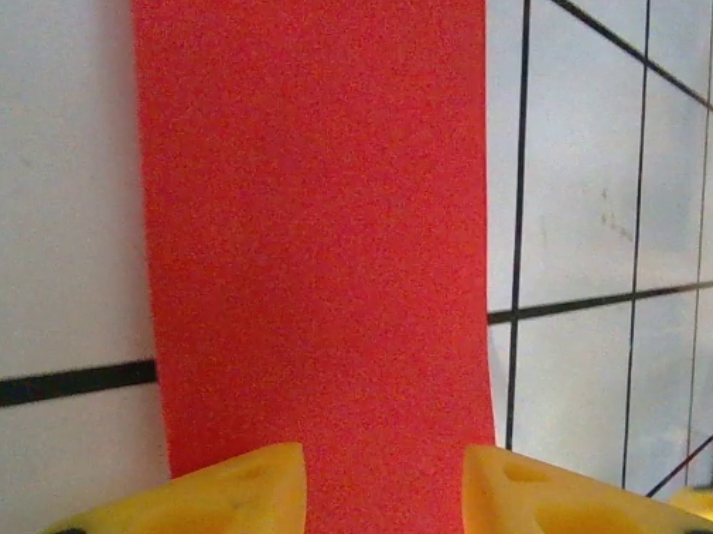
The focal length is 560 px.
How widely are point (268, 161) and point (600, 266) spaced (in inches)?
6.12

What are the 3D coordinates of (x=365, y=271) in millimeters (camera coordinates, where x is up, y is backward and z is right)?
(-1, -121, 2)

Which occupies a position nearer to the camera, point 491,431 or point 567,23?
point 491,431

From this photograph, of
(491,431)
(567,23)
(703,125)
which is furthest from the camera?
(703,125)

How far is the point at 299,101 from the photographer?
4.17 inches

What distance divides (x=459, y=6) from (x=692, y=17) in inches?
8.14

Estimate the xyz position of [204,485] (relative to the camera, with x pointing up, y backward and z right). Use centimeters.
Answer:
(-3.0, -7.6, -2.0)

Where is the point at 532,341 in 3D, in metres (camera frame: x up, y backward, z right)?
(-0.024, -0.177, 0.056)

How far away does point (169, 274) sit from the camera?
90mm

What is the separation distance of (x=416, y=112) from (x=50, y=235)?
82mm

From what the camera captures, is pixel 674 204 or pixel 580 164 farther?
pixel 674 204

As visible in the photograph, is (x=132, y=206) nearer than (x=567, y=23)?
Yes

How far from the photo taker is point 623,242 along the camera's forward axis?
0.739 ft

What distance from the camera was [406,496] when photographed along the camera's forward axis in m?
0.13

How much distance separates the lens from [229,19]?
3.74 inches

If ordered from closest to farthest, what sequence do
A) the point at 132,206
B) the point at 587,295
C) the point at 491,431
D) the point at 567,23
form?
the point at 132,206 → the point at 491,431 → the point at 567,23 → the point at 587,295

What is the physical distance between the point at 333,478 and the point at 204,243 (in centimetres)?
5.7

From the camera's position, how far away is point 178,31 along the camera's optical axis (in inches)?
3.51

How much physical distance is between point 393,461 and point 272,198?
0.07 m

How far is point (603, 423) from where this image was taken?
222mm

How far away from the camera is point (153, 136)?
0.09 meters

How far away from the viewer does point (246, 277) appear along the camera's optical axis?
0.10m

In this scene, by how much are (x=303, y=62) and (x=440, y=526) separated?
0.380 ft
